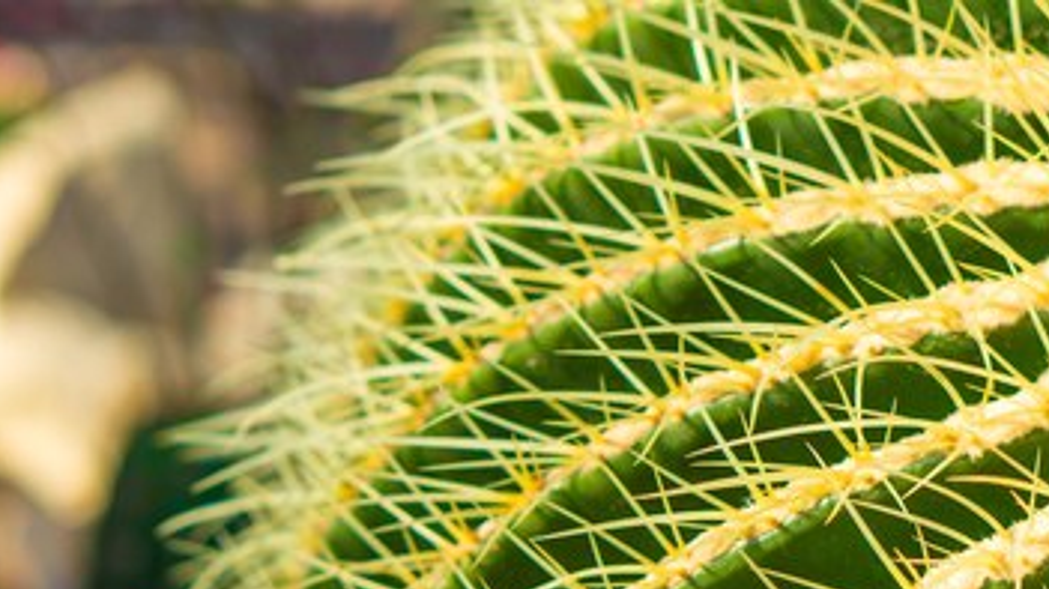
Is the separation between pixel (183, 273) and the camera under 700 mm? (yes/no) No.
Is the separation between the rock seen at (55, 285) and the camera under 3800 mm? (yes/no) Yes.
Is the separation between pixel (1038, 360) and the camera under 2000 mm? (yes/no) Yes.
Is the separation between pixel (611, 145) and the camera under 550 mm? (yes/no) No.
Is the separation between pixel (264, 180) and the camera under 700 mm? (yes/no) No.
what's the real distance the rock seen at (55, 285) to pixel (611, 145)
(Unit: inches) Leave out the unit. 33.5
